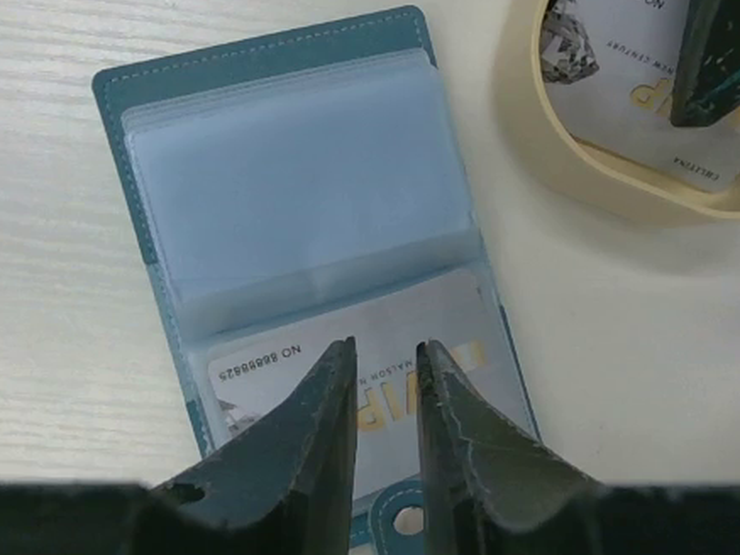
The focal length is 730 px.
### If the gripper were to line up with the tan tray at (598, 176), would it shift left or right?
right

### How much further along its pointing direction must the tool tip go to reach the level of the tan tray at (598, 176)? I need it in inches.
2.8 in

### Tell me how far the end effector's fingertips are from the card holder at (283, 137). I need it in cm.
9.4 cm

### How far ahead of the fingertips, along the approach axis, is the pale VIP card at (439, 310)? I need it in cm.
5.3 cm

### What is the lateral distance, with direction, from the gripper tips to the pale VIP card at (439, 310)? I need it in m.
0.016 m to the right

